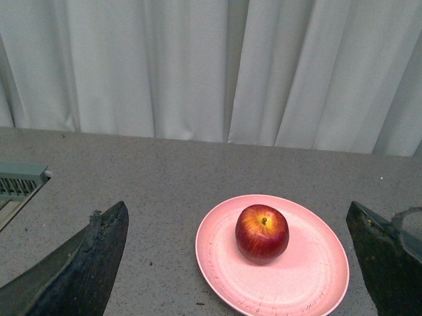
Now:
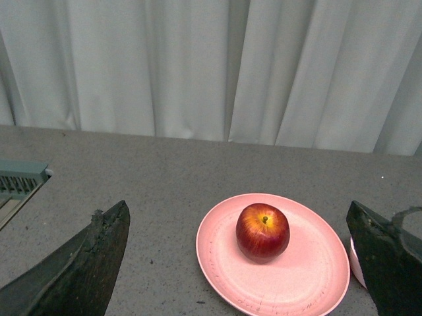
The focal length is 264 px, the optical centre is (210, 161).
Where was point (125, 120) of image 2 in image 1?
[125, 122]
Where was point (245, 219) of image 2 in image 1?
[244, 220]
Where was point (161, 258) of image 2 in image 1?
[160, 259]
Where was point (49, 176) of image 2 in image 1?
[49, 177]
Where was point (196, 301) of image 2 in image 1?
[196, 303]
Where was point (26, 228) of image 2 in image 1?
[25, 229]
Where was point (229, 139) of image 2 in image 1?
[229, 141]
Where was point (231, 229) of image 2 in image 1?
[231, 230]
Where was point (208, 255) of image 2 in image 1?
[208, 257]
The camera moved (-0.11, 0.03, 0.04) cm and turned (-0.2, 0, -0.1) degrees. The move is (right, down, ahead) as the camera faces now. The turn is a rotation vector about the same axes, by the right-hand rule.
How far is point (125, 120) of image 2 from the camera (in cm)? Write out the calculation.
In image 1: (125, 122)
Lens distortion: small
Corrected for the turn = (125, 122) rotated by (0.2, 0, 0.1) degrees = (125, 121)
Shift in y = 121 − 120 = 1 px, too small to triangulate
Depth ≈ 70.8 cm
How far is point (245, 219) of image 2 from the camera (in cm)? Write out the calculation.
In image 1: (244, 220)
Lens distortion: small
Corrected for the turn = (244, 220) rotated by (0.2, 0, 0.1) degrees = (244, 219)
Shift in x = 244 − 245 = -1 px, too small to triangulate
Depth ≈ 37.7 cm
